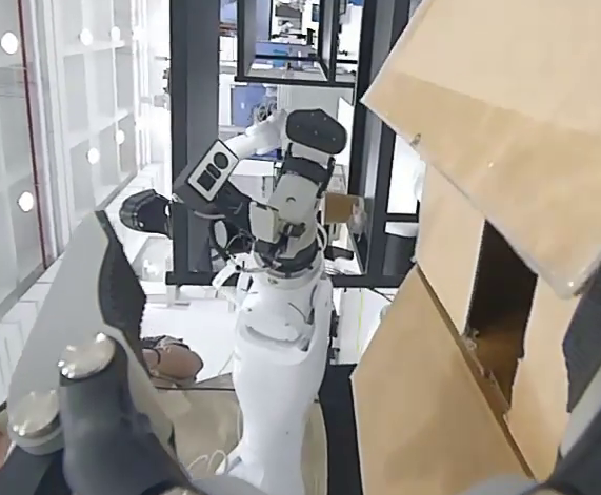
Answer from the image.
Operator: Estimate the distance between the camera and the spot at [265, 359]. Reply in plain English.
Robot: I'd say 60.5 centimeters.
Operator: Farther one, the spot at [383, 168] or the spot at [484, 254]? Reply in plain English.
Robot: The spot at [383, 168] is the farther one.
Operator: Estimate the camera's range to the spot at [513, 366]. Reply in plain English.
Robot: Its depth is about 28.8 centimeters.
